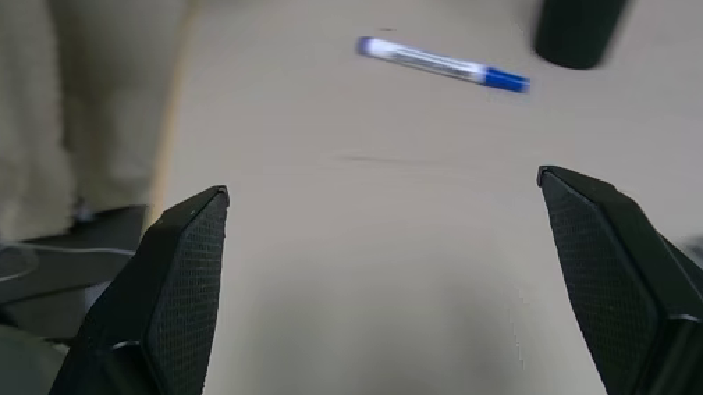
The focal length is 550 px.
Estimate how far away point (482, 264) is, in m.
0.248
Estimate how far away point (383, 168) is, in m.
0.296
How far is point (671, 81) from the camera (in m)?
0.403
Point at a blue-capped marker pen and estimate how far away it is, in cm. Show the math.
Pixel: (375, 47)
Edge pixels: (358, 43), (527, 86)
Span in pixels = sqrt((527 - 358)^2 + (86 - 43)^2) = 174 px
Actual span ≈ 12.1 cm
Distance = focal length * actual span / span in pixels = 550 * 12.1 / 174 = 38.2 cm
